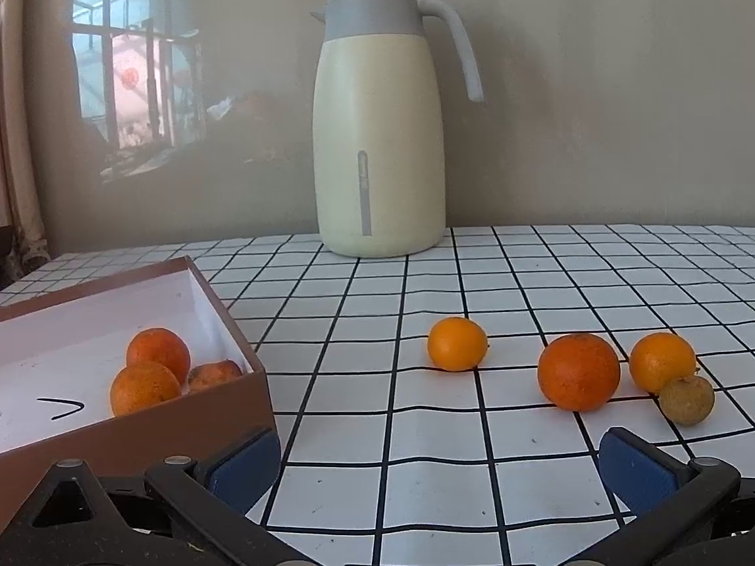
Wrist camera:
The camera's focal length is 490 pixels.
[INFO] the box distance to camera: 260 millimetres
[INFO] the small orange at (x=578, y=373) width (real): 42 millimetres
